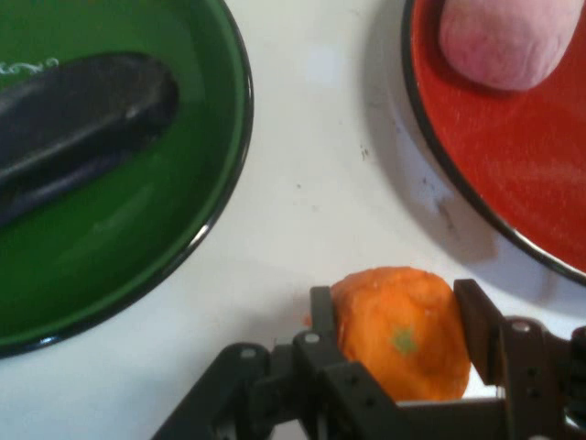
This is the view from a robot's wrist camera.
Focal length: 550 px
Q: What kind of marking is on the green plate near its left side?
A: There is a small white, curly decorative marking on it.
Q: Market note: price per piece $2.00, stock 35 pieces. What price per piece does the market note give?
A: The note gives a price of $2.00 per piece.
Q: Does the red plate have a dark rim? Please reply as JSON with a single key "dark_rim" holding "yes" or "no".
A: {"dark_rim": "yes"}
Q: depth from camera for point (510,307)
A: Along the camera's viewing axis, point (510,307) is 10.5 inches out.
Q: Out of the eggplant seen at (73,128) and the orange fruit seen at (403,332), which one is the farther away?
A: Of the pair the eggplant seen at (73,128) and the orange fruit seen at (403,332), the one farther out is the eggplant.
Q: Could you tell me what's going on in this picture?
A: A dark robotic gripper is around a round orange object above a white surface. A green plate with a long dark purple object sits on the left, and a red plate with a pinkish object is at the upper right.
